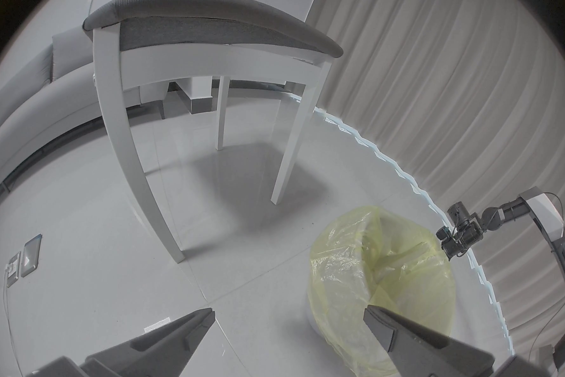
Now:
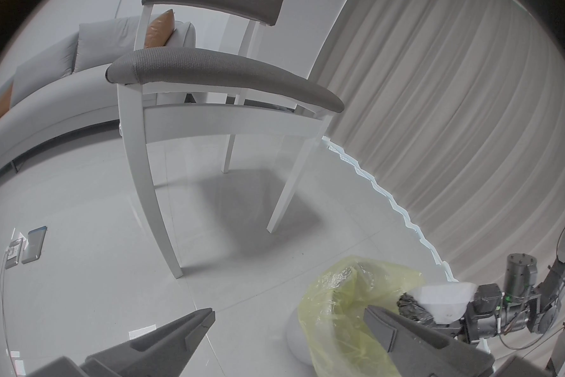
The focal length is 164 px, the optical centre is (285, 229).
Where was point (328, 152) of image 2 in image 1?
[326, 124]
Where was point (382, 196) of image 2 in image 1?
[387, 164]
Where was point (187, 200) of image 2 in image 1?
[182, 181]
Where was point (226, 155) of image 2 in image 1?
[219, 131]
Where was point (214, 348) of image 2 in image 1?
[227, 335]
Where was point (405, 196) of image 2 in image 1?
[409, 162]
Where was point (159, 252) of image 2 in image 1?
[157, 238]
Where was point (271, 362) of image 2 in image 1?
[293, 344]
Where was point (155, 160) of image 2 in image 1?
[144, 148]
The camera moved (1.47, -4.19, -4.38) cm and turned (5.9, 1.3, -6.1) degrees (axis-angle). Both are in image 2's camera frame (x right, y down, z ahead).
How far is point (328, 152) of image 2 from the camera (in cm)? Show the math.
In image 1: (326, 124)
Lens distortion: too large to triangulate
Depth by eye ≈ 140.4 cm
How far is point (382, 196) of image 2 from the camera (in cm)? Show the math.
In image 1: (387, 164)
Lens distortion: too large to triangulate
Depth by eye ≈ 125.3 cm
